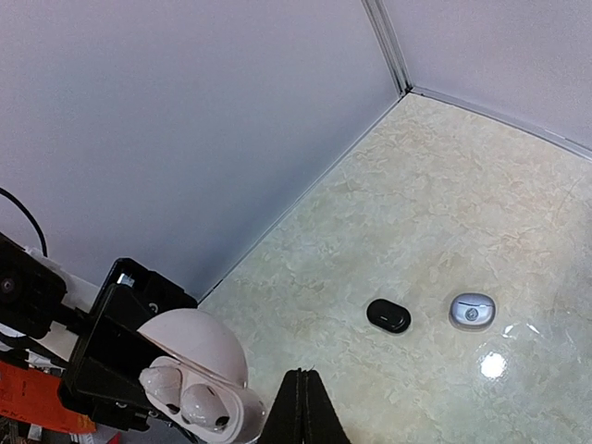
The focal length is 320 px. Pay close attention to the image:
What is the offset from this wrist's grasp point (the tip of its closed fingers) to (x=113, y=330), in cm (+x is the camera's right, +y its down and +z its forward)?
(-10.1, 0.7, 5.1)

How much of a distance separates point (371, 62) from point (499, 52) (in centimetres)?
29.6

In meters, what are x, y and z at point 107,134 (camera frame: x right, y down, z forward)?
(-0.297, -0.135, 0.421)

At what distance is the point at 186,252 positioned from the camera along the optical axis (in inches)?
23.66

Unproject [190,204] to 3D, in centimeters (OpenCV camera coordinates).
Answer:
(-19.8, -2.9, 56.1)

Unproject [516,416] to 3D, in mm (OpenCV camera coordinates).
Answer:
(269, 240, 269)

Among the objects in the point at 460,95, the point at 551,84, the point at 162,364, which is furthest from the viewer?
the point at 460,95

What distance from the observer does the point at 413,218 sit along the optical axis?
499mm

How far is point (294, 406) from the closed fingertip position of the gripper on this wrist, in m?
0.024

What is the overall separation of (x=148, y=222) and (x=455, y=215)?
52.6 cm

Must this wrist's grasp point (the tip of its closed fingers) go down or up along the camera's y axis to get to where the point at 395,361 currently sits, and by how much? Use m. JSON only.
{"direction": "down", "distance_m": 0.140}

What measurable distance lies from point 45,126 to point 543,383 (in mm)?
770

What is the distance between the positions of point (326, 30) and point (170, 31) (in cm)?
30.3

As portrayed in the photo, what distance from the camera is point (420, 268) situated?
1.470 feet

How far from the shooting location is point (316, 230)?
23.02 inches

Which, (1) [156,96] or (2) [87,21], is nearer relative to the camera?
(2) [87,21]

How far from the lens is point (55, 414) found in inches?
18.81

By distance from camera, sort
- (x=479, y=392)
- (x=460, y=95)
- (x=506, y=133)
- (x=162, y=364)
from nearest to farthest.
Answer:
(x=162, y=364) → (x=479, y=392) → (x=506, y=133) → (x=460, y=95)

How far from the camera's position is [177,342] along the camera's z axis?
0.281 ft

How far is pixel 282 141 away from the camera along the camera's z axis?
612 millimetres

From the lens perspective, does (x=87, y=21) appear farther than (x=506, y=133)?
No

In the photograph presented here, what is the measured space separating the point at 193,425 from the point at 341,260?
0.456 m

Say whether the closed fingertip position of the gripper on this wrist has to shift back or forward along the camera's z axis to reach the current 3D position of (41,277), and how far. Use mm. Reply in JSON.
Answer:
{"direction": "forward", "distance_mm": 19}

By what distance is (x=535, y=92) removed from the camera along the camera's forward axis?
419 millimetres

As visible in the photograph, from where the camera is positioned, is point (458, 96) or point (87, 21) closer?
point (87, 21)

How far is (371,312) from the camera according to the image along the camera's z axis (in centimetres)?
43.0

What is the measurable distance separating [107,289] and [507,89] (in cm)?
66.1
